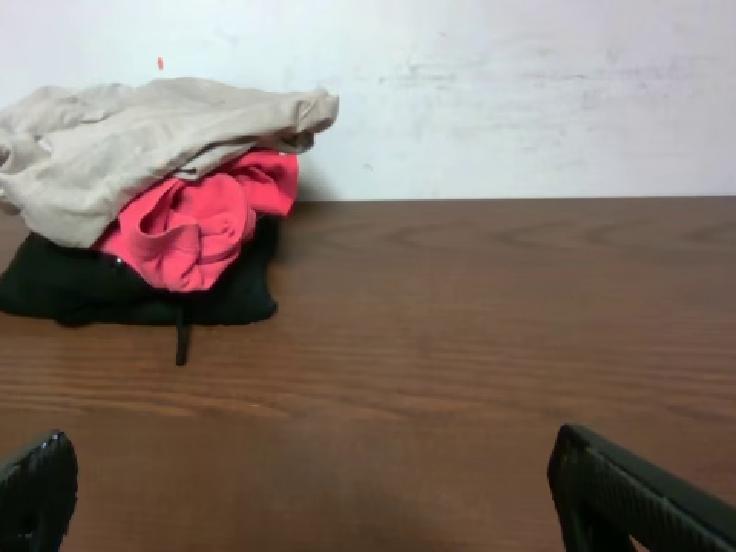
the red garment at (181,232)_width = 2.7in.
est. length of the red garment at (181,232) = 5.3in.
